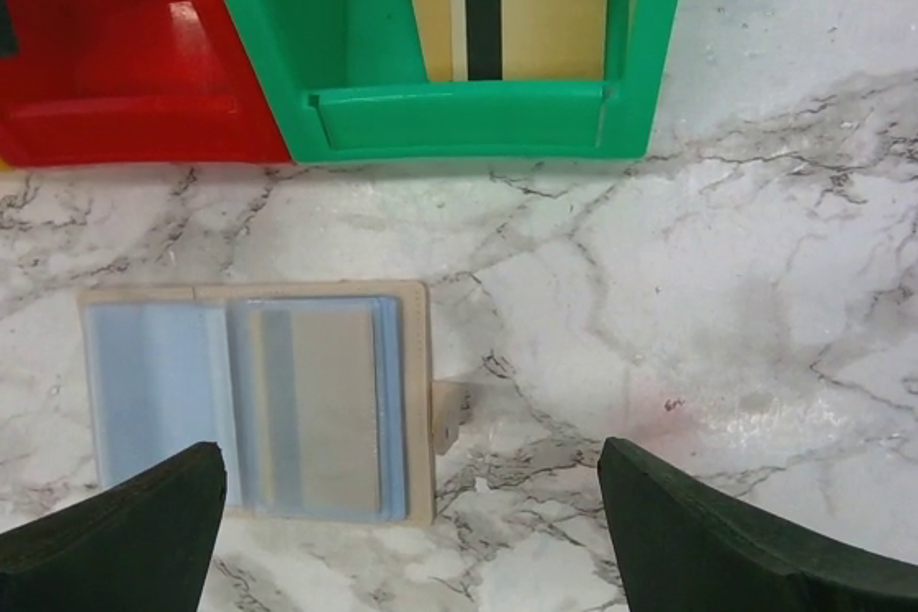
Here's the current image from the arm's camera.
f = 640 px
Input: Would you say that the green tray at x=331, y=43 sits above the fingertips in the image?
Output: yes
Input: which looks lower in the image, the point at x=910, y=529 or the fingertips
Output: the point at x=910, y=529
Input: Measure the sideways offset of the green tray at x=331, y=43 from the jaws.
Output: 0.030 m to the left
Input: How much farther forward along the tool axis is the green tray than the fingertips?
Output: around 0.153 m
